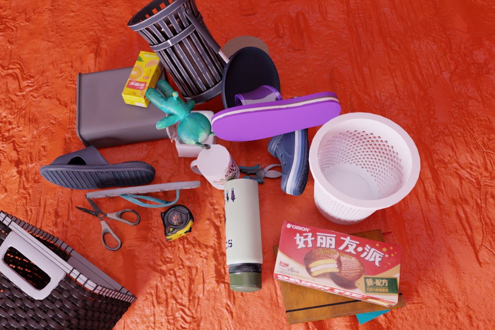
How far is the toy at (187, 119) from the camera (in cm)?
91.6
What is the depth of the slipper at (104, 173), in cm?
99.6
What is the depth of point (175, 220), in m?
0.921
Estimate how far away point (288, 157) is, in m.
0.916
